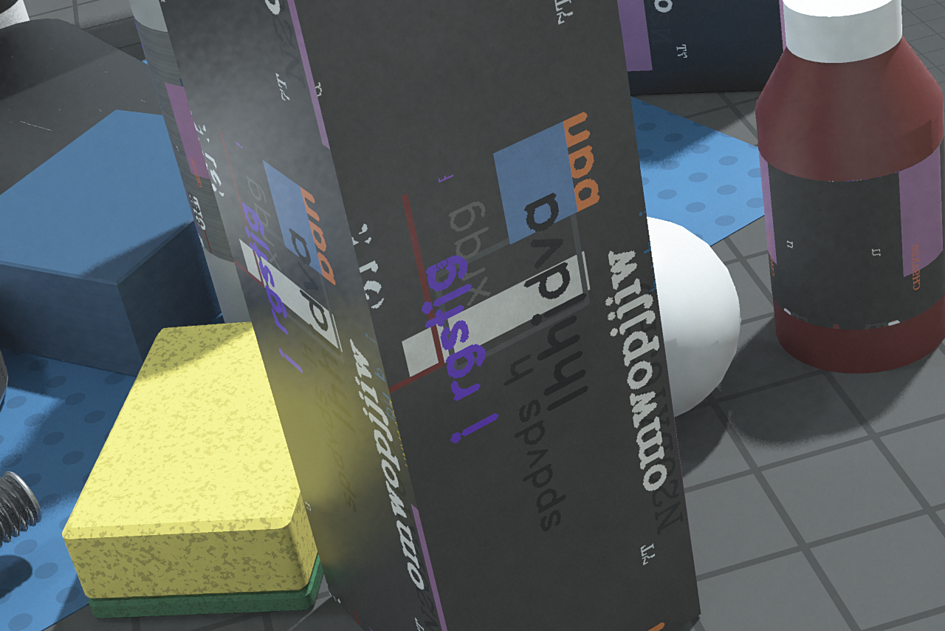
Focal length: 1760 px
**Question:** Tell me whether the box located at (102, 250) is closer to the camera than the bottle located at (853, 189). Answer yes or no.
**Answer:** no

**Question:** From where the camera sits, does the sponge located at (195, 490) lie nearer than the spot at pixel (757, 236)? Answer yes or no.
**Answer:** yes

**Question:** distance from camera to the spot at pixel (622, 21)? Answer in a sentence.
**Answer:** The spot at pixel (622, 21) sits about 64.1 cm away.

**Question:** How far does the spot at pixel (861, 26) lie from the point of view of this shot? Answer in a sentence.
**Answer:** The camera is 44.5 cm from the spot at pixel (861, 26).

